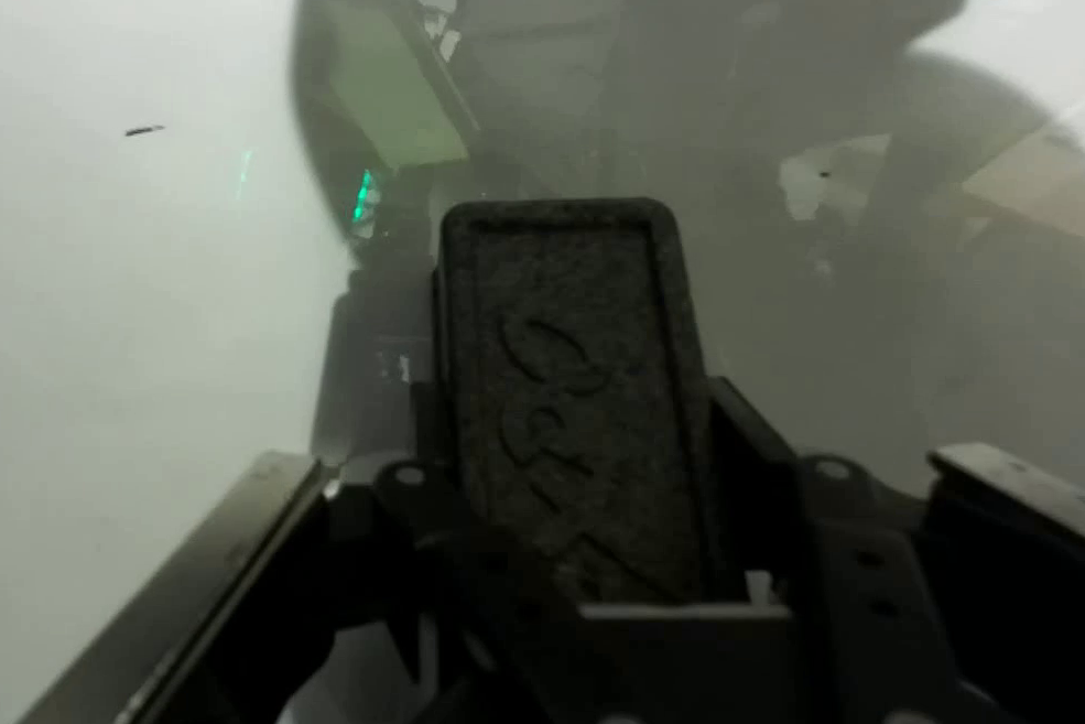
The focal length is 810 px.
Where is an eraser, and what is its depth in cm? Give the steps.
Position in the image: (568, 283)
Edge pixels: (443, 429), (709, 381)
Size in pixels = sqrt((709 - 443)**2 + (429 - 381)**2) = 270 px
Physical size ~ 5.1 cm
Distance = focal length * physical size / size in pixels = 810 * 5.1 / 270 = 15.3 cm
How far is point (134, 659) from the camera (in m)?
0.085
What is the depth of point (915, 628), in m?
0.085
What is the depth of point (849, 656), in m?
0.079
